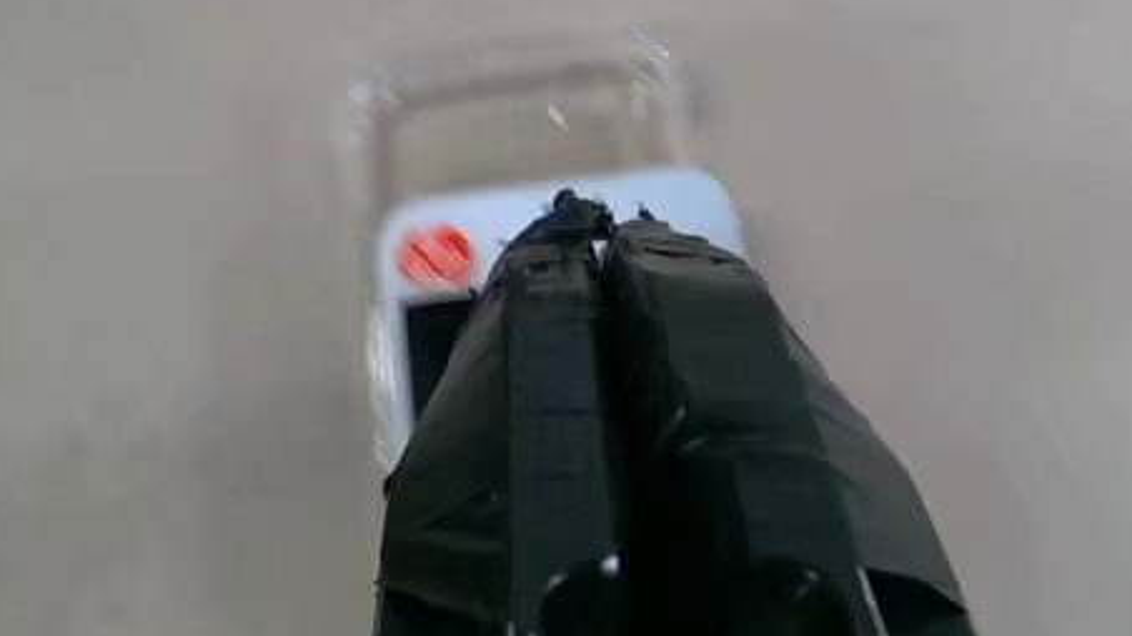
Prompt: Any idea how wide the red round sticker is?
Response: Approx. 0.5 inches

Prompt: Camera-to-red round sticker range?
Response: Approx. 6.1 inches

